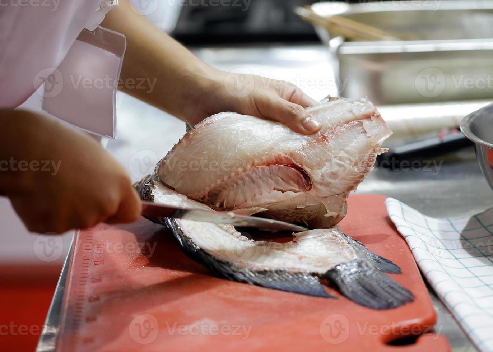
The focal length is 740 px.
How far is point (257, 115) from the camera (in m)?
0.91
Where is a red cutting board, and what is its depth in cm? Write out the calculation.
Pixel: (225, 307)
Edge pixels: (65, 295), (429, 301)
Size in the image = √((429 - 65)² + (301 - 295)²) = 364 px
Real size ≈ 36.0 cm
Distance from the camera = focal length · real size / size in the image = 740 · 36.0 / 364 = 73.2 cm
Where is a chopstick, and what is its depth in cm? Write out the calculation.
Pixel: (343, 26)
Edge pixels: (294, 11), (399, 40)
Size in the image = √((399 - 294)² + (40 - 11)²) = 109 px
Real size ≈ 20.9 cm
Distance from the camera = focal length · real size / size in the image = 740 · 20.9 / 109 = 141.9 cm
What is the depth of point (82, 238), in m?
0.88
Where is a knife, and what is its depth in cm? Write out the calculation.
Pixel: (214, 217)
Edge pixels: (142, 208), (307, 228)
Size in the image = √((307 - 142)² + (228 - 208)²) = 166 px
Real size ≈ 17.2 cm
Distance from the camera = focal length · real size / size in the image = 740 · 17.2 / 166 = 76.7 cm
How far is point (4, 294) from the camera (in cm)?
104.0
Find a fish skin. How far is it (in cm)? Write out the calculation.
Pixel: (300, 281)
Edge pixels: (148, 218), (412, 299)
Size in the image = √((412 - 148)² + (299 - 218)²) = 276 px
Real size ≈ 28.5 cm
Distance from the camera = focal length · real size / size in the image = 740 · 28.5 / 276 = 76.4 cm
